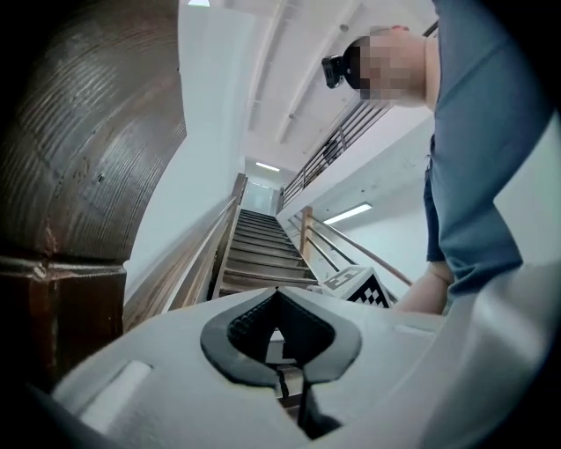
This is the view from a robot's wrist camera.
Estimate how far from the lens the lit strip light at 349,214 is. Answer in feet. 7.7
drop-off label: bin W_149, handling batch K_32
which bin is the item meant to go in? W_149
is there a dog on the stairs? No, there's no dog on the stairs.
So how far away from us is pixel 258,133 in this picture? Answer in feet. 15.8
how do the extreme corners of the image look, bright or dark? dark, nearly black
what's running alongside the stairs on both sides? handrails
